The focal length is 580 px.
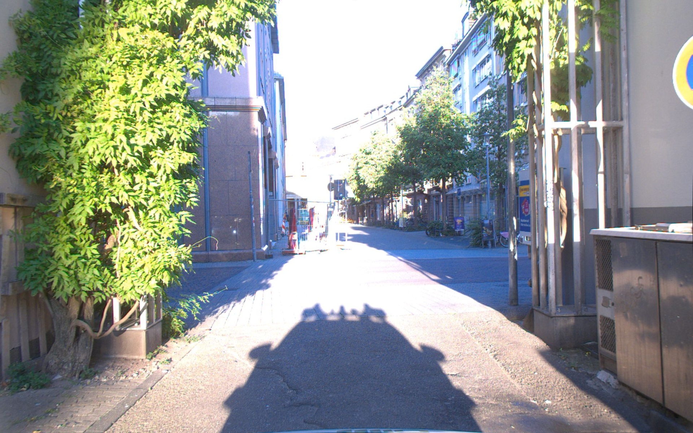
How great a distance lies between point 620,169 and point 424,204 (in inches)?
2760

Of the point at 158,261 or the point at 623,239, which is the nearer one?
the point at 623,239

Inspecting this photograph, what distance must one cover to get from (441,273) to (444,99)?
2819 cm

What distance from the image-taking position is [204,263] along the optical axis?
19246mm

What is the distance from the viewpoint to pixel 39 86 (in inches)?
229

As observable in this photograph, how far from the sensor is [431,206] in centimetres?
7078

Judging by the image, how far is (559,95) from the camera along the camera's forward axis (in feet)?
22.2

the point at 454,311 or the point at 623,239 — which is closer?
the point at 623,239

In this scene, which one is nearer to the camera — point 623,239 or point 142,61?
point 623,239

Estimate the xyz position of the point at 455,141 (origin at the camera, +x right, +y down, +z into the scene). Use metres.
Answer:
(7.07, -4.61, 39.80)

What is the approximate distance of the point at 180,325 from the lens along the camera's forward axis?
7212mm

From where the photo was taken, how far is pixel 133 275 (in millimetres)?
5687

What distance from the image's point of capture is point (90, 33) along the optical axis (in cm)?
601

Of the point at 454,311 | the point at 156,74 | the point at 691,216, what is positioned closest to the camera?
the point at 691,216

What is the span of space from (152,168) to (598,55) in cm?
528

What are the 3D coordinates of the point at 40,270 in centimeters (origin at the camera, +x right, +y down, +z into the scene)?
(-289, 50, 541)

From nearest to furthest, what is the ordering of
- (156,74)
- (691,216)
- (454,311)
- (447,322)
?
1. (691,216)
2. (156,74)
3. (447,322)
4. (454,311)

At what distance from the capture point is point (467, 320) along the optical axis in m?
7.71

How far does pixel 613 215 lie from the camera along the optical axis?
268 inches

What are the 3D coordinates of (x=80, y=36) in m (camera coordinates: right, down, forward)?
(-2.75, -1.70, 5.89)

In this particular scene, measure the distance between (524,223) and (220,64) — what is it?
15.5 ft

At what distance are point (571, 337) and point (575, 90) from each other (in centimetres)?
252

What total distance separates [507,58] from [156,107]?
396 cm
